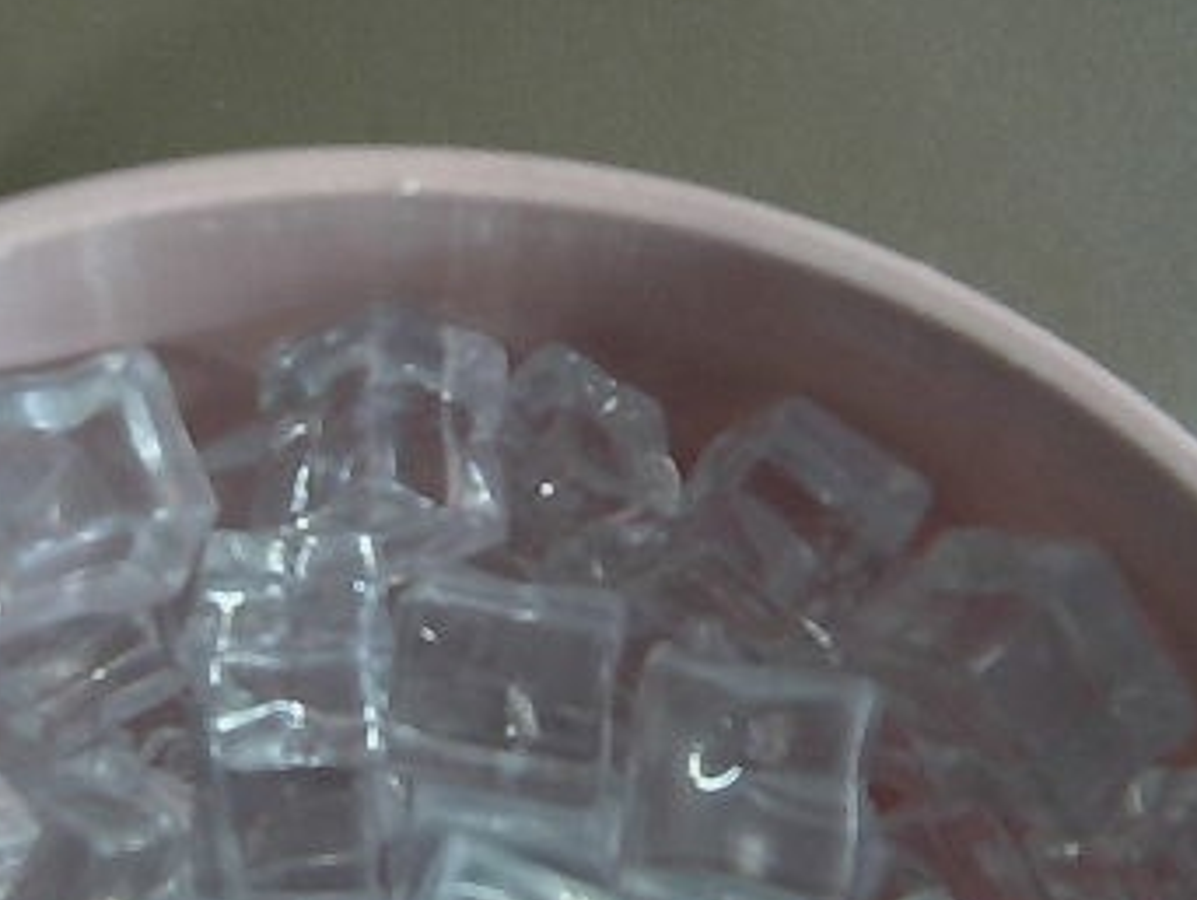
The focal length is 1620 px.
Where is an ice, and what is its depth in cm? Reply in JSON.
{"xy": [50, 481], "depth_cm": 16.3}
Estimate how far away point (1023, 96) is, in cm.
22.3
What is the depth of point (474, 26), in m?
0.219
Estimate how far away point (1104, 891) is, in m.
0.166
